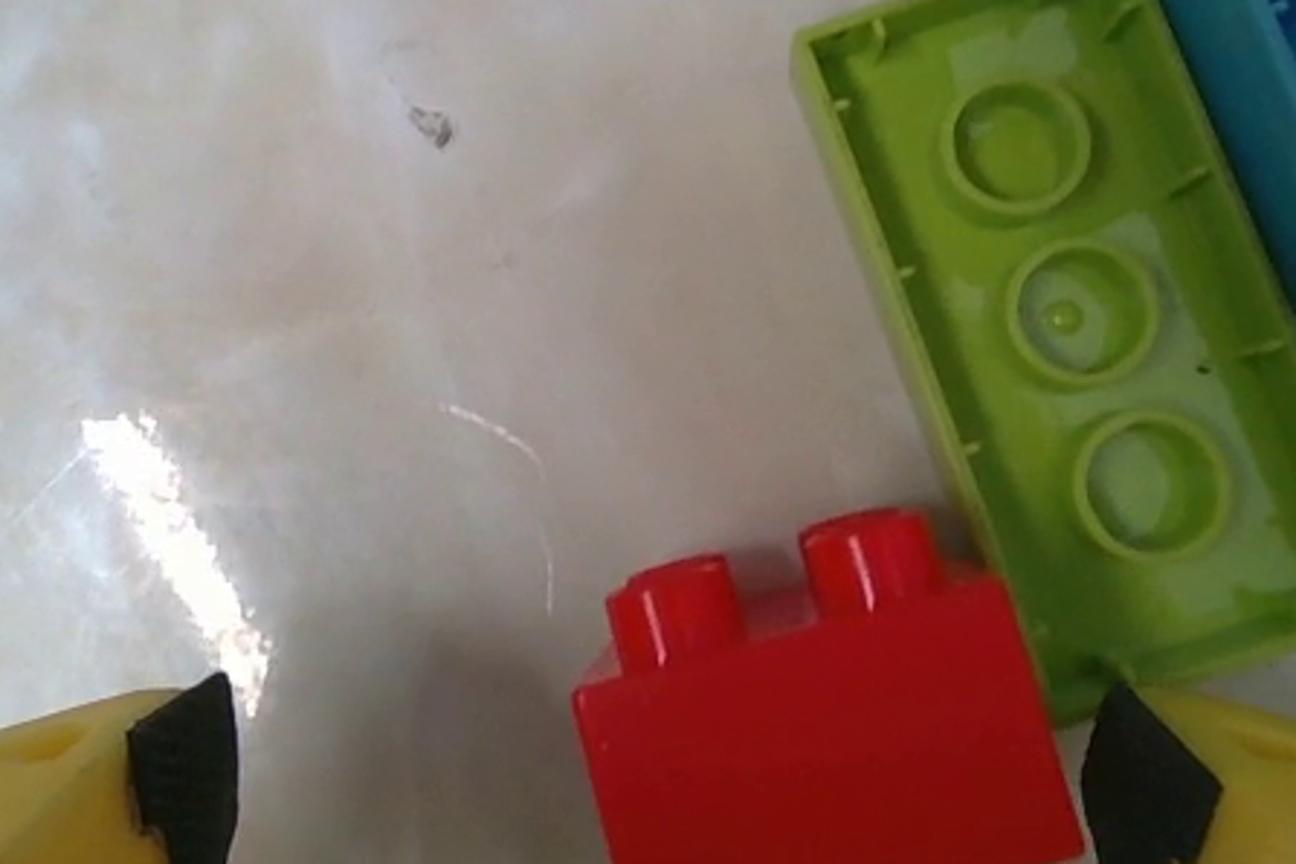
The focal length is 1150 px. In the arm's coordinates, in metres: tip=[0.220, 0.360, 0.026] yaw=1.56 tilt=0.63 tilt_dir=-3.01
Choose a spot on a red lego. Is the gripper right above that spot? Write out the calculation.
Red lego: at (824, 784)
Going straight down, the gripper lands at: (657, 747)
Gap right in the image ≈ 0.013 m
Gap up in the image ≈ 0.000 m
Image right, in the arm's axes = (cos(yaw), sin(yaw)) = (cos(1.56), sin(1.56)) = (0.011, 1.000)
Image up, in the arm's axes = (-sin(yaw), cos(yaw)) = (-1.000, 0.011)
Move = gap right * image right + gap up * image up = 0.013 * (0.011, 1.000) + 0.000 * (-1.000, 0.011) = (0.000, 0.013) m
Target = tip + move = (0.220, 0.360) + (0.000, 0.013) = (0.220, 0.373) m
Distance to move = sqrt(0.000^2 + 0.013^2) = 0.013 m
Lined up (within 0.02 m)? 0.013 < 0.02, so yes
